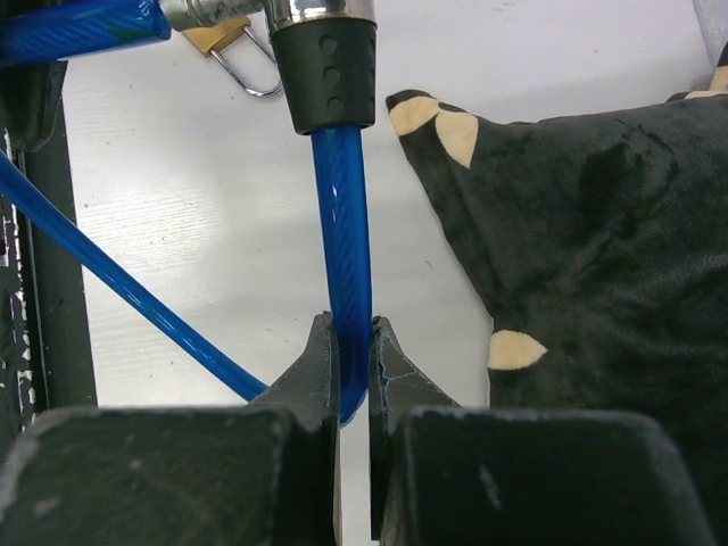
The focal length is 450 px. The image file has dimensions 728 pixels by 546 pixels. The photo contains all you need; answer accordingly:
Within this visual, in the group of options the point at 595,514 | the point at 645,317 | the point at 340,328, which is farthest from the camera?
the point at 645,317

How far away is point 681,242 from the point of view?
273 millimetres

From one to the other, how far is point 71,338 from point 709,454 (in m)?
0.470

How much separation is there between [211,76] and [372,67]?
0.380 meters

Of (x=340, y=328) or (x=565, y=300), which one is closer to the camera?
(x=340, y=328)

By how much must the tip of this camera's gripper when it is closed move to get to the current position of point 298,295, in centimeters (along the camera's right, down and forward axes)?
(-5.8, 0.2, 25.6)

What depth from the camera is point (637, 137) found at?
0.307 metres

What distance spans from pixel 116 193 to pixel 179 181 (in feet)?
0.179

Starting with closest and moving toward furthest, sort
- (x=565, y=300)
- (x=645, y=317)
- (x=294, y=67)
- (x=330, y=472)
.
(x=330, y=472) → (x=294, y=67) → (x=645, y=317) → (x=565, y=300)

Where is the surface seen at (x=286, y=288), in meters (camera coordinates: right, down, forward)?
(-0.071, 0.013, 0.404)

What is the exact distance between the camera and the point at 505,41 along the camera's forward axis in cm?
47.8

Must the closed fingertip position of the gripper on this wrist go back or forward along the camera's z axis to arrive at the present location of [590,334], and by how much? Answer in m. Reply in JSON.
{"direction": "forward", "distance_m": 0.157}

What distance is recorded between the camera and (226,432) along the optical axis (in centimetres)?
3.3

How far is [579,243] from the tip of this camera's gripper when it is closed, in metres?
0.227

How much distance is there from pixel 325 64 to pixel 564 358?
295 millimetres

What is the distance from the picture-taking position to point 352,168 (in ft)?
0.345

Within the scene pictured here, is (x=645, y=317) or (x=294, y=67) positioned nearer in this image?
(x=294, y=67)

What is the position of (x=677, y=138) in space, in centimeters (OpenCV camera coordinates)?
(21.2, -9.2, 29.7)

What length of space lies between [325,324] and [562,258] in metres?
0.250

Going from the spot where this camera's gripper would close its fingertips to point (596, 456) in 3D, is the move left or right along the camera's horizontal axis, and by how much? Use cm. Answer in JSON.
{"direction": "right", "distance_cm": 1.9}

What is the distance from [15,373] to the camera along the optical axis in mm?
358

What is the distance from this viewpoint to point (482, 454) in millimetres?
33

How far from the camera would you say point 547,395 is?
33.0 centimetres

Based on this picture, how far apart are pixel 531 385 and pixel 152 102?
1.354ft

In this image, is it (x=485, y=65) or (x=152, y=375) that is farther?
(x=485, y=65)

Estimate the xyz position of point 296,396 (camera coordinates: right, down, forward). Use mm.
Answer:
(-12, 22, 82)

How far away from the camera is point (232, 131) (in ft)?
1.366
